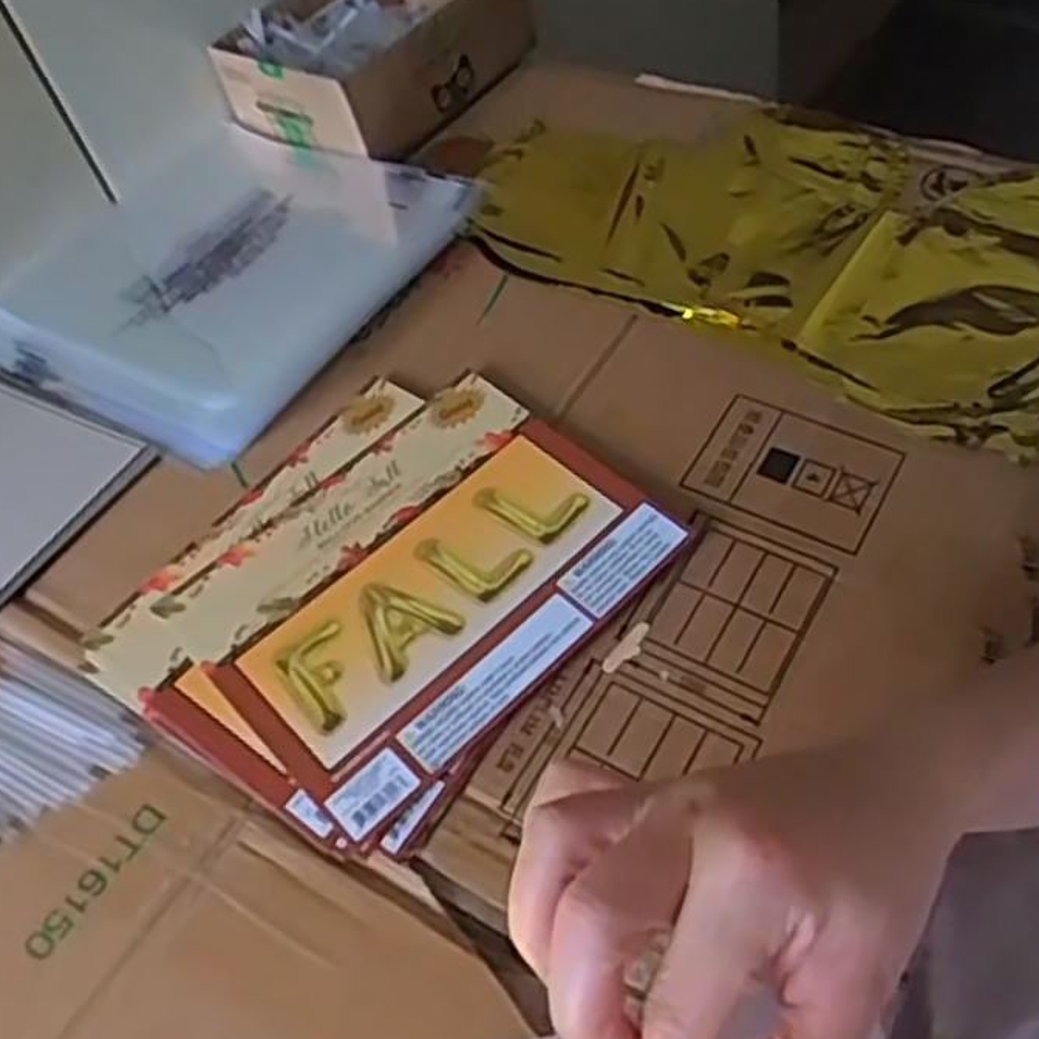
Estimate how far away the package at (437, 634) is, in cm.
49.6
